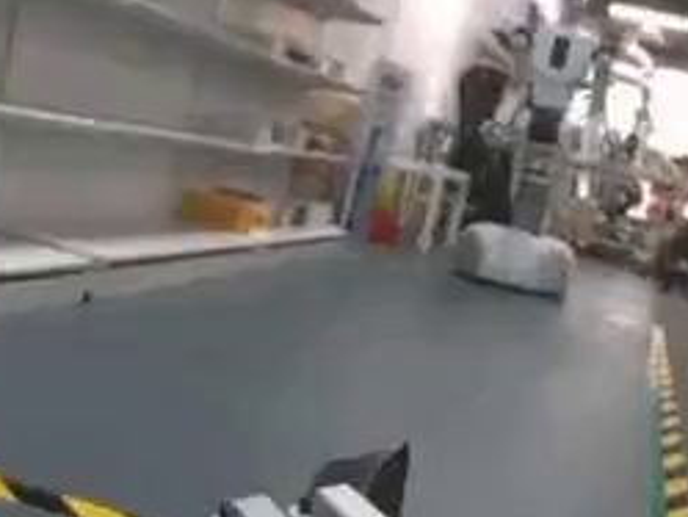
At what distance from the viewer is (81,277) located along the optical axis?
247.9cm

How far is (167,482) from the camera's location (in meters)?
1.40

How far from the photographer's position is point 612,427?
7.199 feet

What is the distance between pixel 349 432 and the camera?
70.70 inches

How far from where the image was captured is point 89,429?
1.57 metres

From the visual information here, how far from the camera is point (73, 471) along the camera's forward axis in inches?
55.24

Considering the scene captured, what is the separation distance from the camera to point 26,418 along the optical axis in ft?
5.21

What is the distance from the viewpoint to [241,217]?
11.339 feet
